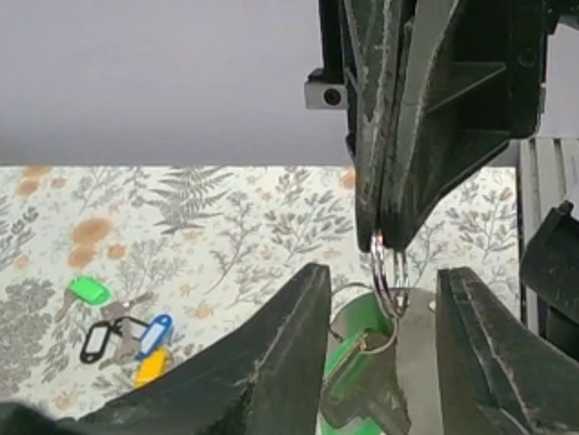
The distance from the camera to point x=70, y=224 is 86 cm.
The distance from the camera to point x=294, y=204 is 82 cm.
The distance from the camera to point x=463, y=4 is 17 cm.
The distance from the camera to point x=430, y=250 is 72 cm.
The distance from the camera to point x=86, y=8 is 85 cm.
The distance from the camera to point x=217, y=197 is 85 cm.
